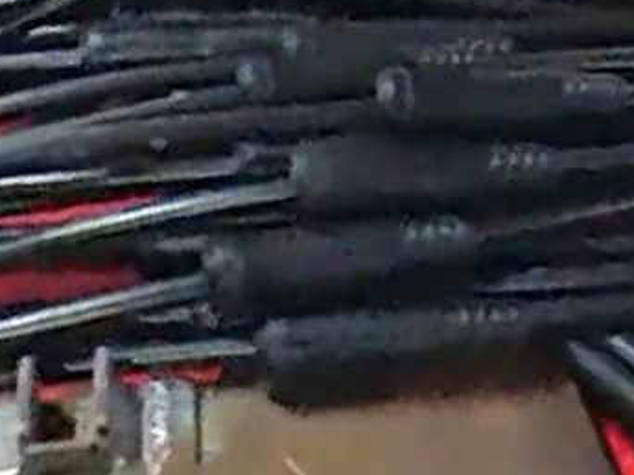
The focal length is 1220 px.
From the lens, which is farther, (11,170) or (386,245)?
(11,170)

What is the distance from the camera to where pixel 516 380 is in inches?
13.40

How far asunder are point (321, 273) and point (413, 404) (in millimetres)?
45

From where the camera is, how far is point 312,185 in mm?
340

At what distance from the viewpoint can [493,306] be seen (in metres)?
0.333

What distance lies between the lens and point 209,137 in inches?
14.29

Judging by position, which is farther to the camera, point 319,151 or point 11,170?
point 11,170

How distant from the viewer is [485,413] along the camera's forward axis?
338mm

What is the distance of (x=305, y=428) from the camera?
33.4cm

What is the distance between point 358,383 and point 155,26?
0.478 feet

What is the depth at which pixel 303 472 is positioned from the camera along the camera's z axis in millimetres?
322

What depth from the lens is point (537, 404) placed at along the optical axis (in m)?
0.338

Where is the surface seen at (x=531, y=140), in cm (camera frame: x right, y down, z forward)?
(6.2, -2.8, 34.6)

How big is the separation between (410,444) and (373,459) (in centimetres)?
1.2

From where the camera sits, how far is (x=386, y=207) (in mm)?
336

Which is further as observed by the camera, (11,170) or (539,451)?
(11,170)

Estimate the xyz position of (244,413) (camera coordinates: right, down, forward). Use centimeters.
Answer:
(-1.9, 4.7, 33.5)

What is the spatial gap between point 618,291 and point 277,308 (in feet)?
0.317

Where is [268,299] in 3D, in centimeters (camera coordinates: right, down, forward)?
(-1.3, 1.7, 33.6)

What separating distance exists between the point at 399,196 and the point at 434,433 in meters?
0.066

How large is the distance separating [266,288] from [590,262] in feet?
0.306
